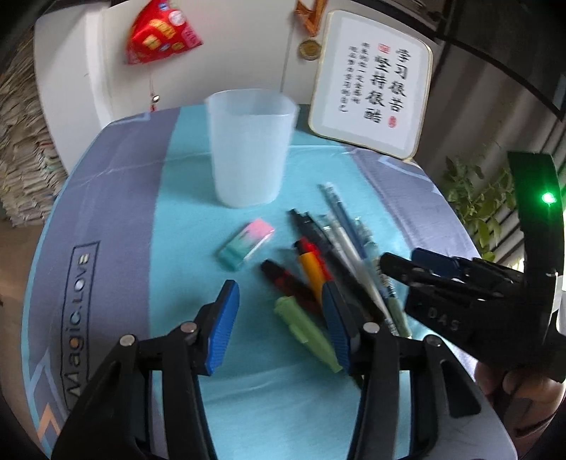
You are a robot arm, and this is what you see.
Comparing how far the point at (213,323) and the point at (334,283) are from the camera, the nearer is the point at (213,323).
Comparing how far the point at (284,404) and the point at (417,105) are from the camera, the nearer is the point at (284,404).
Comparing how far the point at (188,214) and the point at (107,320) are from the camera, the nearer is the point at (107,320).
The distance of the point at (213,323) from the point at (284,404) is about 8.7 cm.
